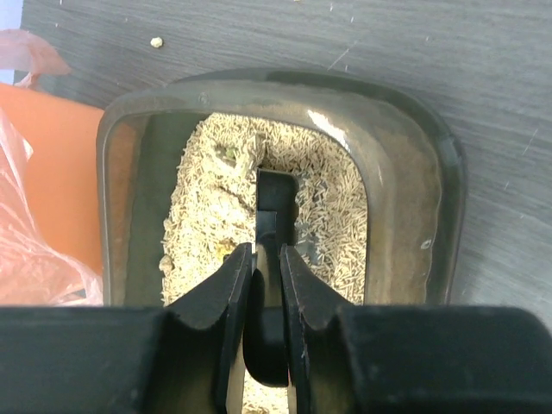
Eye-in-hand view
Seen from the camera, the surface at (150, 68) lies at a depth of 37 cm.
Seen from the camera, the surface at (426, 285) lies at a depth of 17 cm.
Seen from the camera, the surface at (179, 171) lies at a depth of 32 cm.
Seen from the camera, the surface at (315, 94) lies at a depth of 16 cm.
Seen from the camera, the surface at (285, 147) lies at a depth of 26 cm.
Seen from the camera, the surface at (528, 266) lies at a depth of 20 cm.
